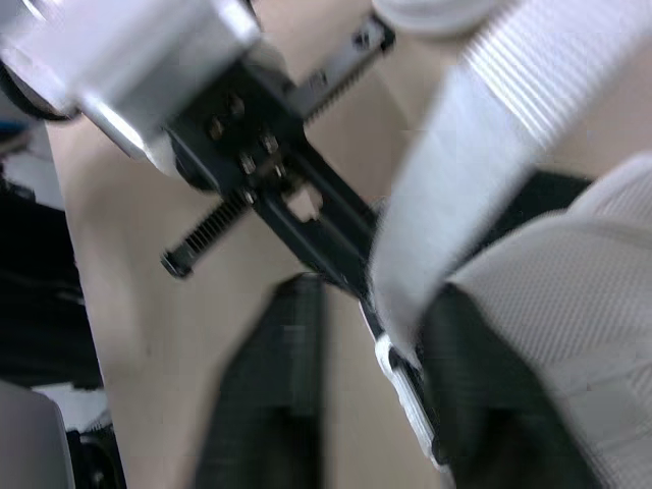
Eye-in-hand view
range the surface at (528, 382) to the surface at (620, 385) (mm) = 35
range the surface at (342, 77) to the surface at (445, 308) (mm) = 92
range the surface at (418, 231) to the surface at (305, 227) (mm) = 65
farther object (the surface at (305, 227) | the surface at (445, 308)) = surface at (305, 227)
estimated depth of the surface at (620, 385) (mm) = 82
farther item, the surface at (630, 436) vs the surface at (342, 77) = surface at (342, 77)
